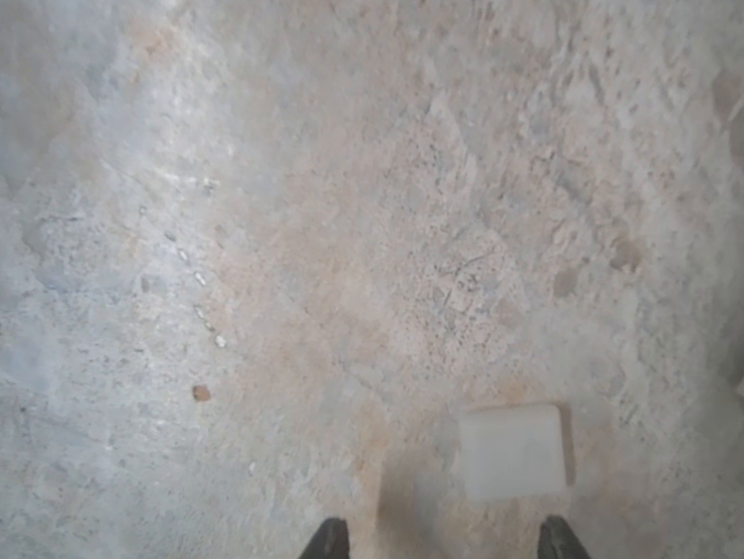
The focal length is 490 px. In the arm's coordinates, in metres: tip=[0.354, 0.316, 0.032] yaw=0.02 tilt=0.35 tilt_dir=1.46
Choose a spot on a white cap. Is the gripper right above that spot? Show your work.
White cap: pixel (513, 448)
Going straight down, the gripper lands at: (441, 492)
Offset right in the image ≈ 0.015 m
Offset up in the image ≈ 0.012 m
Image right, in the arm's axes = (cos(yaw), sin(yaw)) = (cos(0.02), sin(0.02)) = (1.000, 0.020)
Image up, in the arm's axes = (-sin(yaw), cos(yaw)) = (-0.020, 1.000)
Move = offset right × image right + offset up × image up = 0.015 × (1.000, 0.020) + 0.012 × (-0.020, 1.000) = (0.015, 0.012) m
Goal = tip + move = (0.354, 0.316) + (0.015, 0.012) = (0.369, 0.328) m
Distance to move = √(0.015² + 0.012²) = 0.019 m
Lined up (within 0.02 m)? 0.019 < 0.02, so yes
